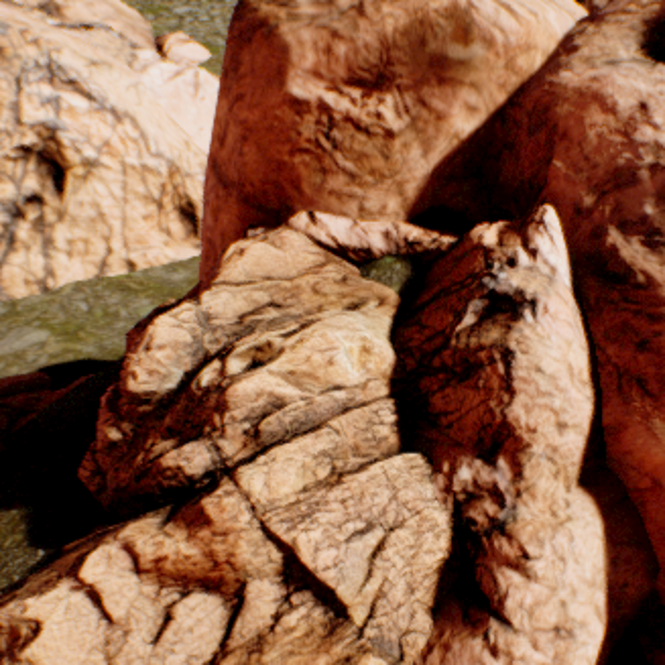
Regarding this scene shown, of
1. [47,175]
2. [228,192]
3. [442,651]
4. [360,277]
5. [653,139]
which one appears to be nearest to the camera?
[442,651]

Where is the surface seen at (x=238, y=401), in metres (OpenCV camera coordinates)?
(-0.80, 0.66, 6.12)

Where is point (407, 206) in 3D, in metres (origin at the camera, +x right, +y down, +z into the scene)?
(0.95, -1.46, 7.92)

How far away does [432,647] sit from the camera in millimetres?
5500

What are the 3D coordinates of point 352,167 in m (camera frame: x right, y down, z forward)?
(0.31, -1.85, 7.86)

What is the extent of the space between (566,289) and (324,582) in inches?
146

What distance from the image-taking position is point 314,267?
759 centimetres

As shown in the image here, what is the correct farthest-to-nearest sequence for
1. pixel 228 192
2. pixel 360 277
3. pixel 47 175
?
pixel 47 175 → pixel 228 192 → pixel 360 277

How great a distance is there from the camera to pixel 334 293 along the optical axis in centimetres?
733

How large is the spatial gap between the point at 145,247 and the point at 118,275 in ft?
4.32

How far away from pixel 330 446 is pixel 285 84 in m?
4.17

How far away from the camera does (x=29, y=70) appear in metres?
20.9

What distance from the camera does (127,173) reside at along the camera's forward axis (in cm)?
2212

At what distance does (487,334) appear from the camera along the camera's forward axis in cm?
613

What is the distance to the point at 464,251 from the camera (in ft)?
23.2

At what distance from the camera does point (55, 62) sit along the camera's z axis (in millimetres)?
21406

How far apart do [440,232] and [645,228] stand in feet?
7.64

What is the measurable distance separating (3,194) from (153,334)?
1573 centimetres

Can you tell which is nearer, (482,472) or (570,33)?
(482,472)

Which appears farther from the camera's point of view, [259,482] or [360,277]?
[360,277]

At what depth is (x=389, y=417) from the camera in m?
6.47

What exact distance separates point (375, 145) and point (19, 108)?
1594cm
